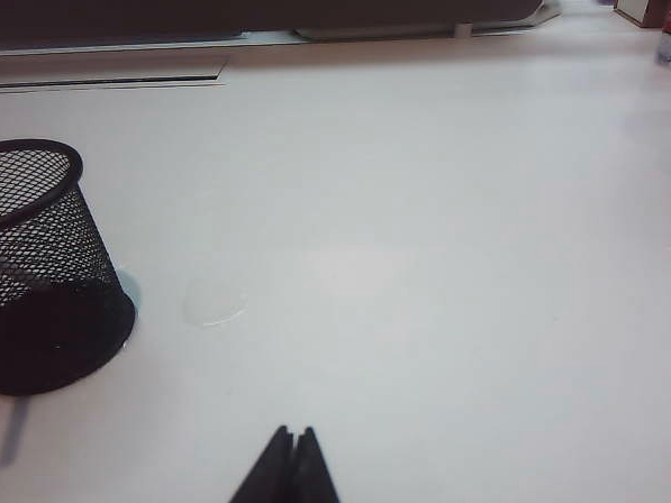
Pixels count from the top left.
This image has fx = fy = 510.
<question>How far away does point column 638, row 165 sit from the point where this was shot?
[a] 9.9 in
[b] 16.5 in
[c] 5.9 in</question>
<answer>b</answer>
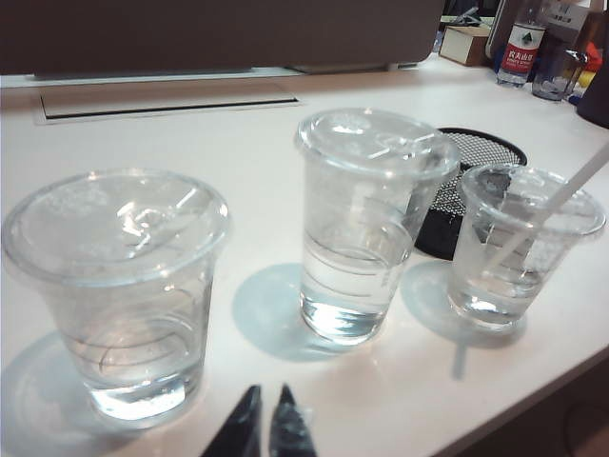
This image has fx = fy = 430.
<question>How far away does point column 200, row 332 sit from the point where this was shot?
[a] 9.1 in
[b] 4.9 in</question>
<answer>a</answer>
